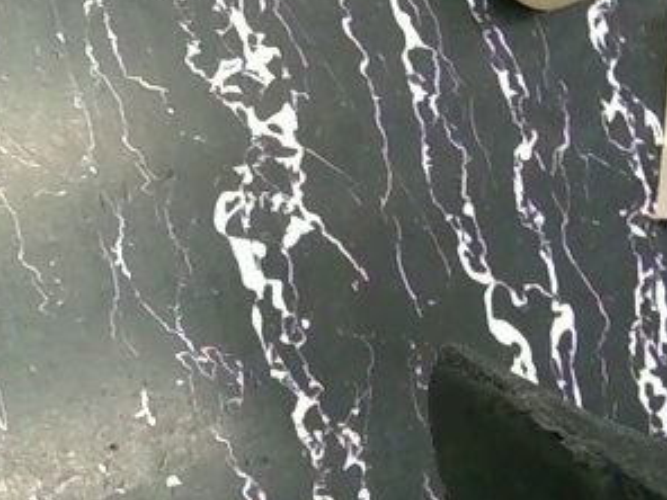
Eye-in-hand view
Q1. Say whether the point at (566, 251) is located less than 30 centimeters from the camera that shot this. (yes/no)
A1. No.

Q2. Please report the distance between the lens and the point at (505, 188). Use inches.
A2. Depth: 20.3 inches.

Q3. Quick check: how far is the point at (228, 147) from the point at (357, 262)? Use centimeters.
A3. ~8.9 centimeters

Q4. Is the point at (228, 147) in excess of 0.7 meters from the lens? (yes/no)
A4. No.

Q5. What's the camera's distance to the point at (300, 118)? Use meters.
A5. About 0.437 meters.

